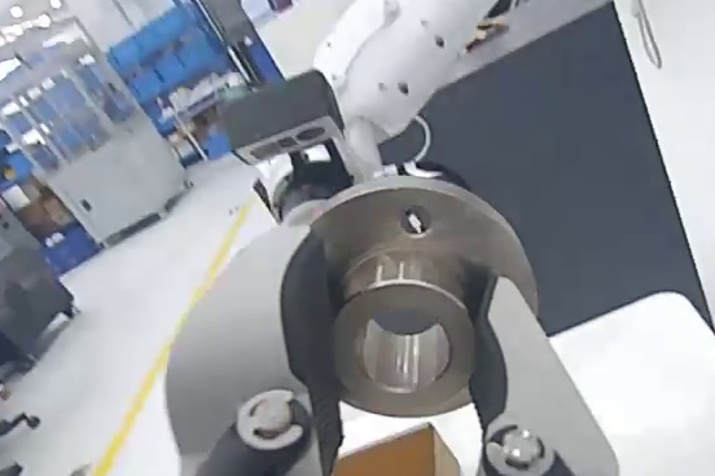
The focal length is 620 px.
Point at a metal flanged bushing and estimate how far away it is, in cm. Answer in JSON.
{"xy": [412, 248], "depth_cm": 13.1}
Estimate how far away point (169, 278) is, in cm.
452.3
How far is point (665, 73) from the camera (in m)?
3.11
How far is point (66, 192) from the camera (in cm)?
572.5
